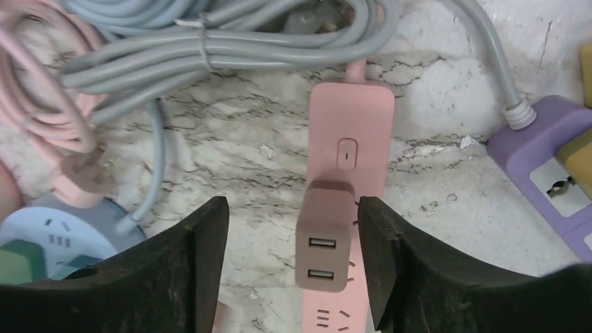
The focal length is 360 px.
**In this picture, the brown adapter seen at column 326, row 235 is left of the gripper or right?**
right

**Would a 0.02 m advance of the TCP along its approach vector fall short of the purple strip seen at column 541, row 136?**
yes

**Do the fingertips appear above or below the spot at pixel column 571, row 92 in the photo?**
below

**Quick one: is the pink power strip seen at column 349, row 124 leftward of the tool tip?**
no

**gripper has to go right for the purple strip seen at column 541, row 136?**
yes

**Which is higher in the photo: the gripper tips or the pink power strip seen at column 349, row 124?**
the pink power strip seen at column 349, row 124

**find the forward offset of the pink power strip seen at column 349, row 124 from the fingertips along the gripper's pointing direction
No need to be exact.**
2 in

